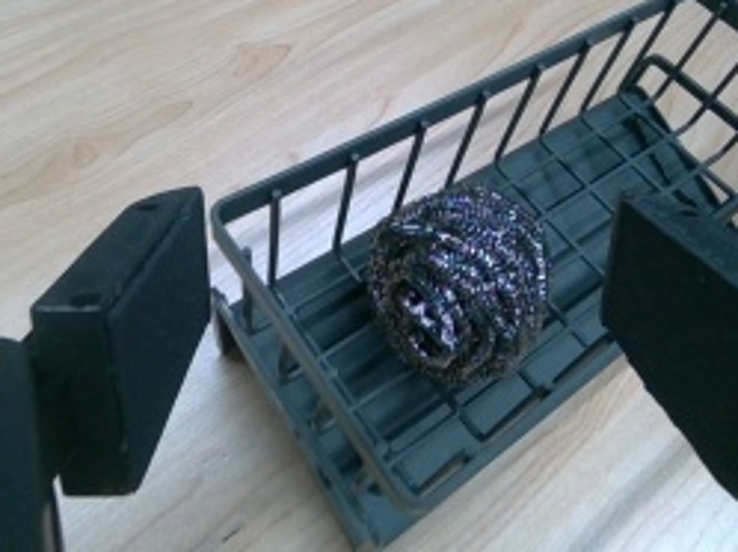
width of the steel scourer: 5.3cm
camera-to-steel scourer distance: 17.5cm
